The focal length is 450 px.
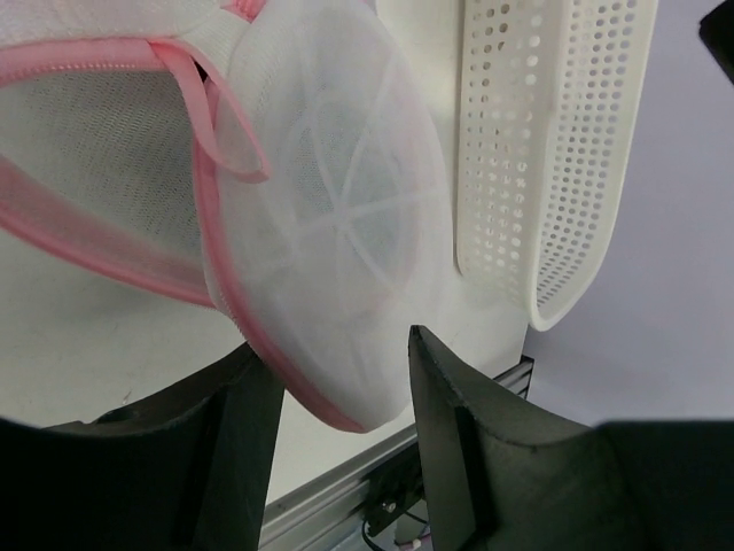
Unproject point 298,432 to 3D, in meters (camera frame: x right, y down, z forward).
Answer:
(-0.046, 0.107, 0.311)

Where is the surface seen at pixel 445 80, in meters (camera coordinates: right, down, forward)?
(0.061, -0.149, 0.337)

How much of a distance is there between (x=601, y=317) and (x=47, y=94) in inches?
25.50

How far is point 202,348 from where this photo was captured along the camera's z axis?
235 millimetres

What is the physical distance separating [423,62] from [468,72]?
0.044 m

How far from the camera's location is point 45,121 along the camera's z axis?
160mm

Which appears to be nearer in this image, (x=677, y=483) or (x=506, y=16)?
(x=677, y=483)

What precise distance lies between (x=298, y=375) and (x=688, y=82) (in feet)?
2.070

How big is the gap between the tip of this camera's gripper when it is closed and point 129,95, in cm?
13.0

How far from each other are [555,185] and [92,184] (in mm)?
479

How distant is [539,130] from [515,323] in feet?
1.119

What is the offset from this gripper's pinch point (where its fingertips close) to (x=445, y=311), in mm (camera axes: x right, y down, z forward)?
(83, 14, 283)

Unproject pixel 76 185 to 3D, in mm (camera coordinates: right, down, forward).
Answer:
(-112, -36, 172)

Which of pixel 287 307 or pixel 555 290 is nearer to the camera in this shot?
pixel 287 307

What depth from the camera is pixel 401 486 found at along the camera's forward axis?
16.88 inches

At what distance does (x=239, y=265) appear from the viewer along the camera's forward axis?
113mm

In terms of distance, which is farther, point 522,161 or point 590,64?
point 590,64

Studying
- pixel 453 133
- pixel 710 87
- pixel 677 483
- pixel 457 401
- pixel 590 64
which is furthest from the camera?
pixel 710 87

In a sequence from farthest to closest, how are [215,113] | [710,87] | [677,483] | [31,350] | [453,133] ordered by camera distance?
[710,87] > [453,133] > [31,350] > [215,113] > [677,483]

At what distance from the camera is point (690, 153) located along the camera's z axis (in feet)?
1.757

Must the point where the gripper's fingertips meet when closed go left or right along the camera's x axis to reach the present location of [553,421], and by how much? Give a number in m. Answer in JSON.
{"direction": "right", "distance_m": 0.036}

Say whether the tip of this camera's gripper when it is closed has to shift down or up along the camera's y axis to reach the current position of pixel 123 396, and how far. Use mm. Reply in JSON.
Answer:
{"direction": "down", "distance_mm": 38}

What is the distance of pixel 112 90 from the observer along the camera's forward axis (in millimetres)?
173

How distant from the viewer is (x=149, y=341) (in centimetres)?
21.2

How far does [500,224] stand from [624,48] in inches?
9.91

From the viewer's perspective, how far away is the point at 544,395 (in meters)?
0.684

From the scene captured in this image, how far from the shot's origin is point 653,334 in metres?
0.577
